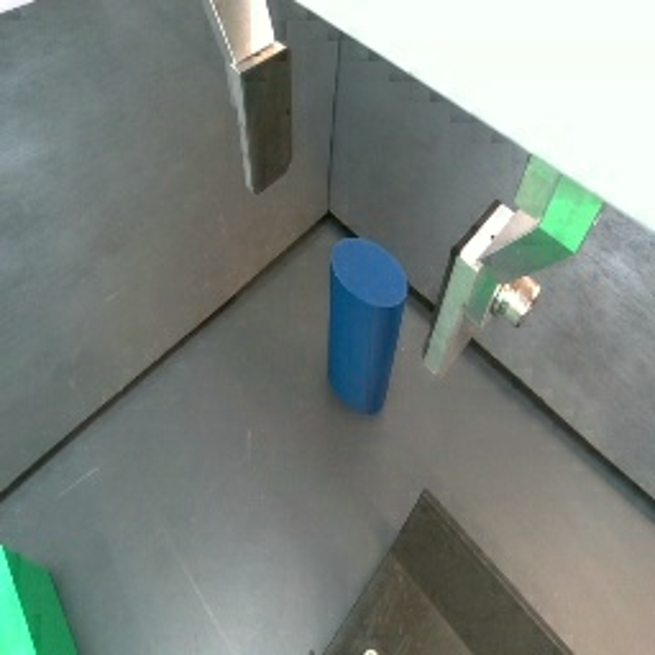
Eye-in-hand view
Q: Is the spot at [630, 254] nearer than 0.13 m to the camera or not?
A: No.
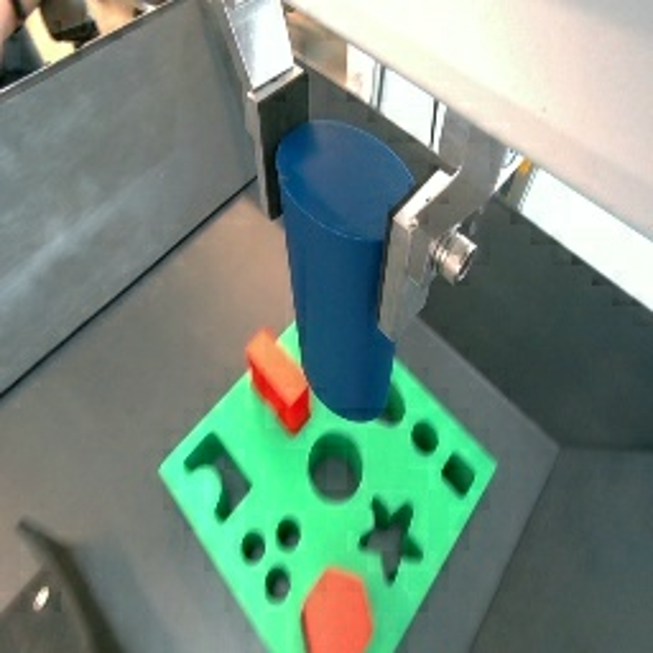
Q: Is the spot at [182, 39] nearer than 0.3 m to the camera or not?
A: No.
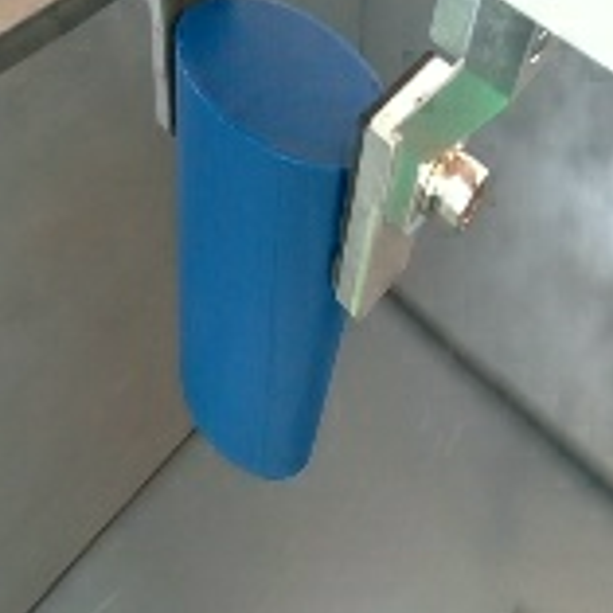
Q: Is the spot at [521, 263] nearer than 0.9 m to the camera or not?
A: Yes.
